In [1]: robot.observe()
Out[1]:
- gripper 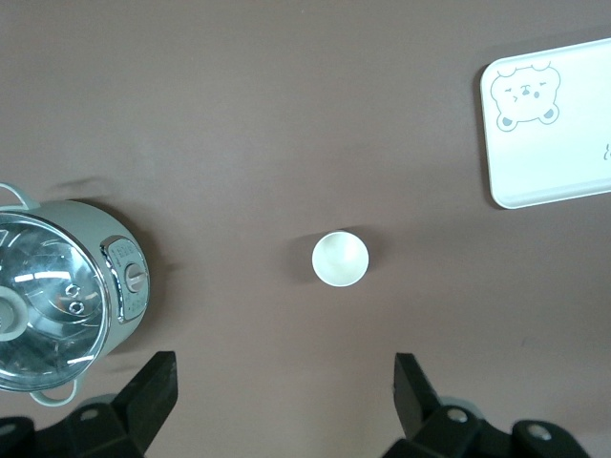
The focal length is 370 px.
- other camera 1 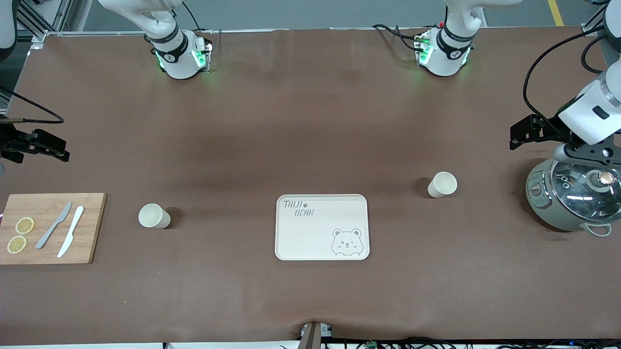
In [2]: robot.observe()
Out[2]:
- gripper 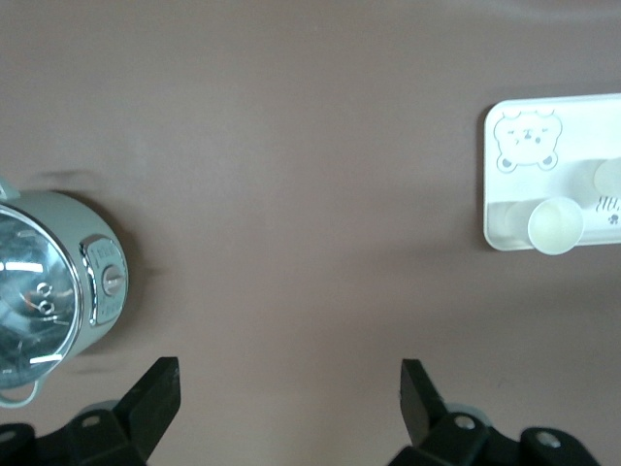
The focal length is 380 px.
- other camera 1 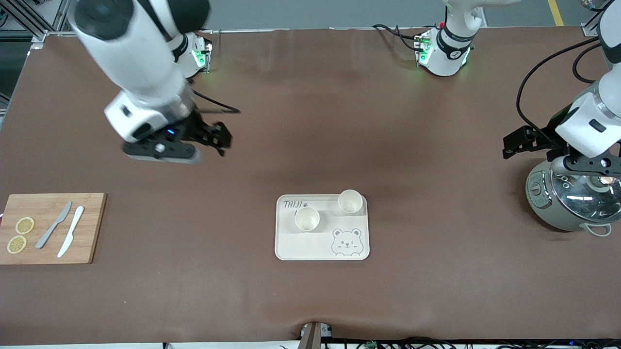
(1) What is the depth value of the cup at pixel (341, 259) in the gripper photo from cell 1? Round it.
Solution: 20 inches
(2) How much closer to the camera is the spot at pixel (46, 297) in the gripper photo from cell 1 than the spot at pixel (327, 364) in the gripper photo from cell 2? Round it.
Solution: 4 inches
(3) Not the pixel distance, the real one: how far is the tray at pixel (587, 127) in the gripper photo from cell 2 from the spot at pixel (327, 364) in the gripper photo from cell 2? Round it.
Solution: 21 inches
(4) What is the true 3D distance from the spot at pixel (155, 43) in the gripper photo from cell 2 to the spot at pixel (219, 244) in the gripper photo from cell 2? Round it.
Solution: 12 inches
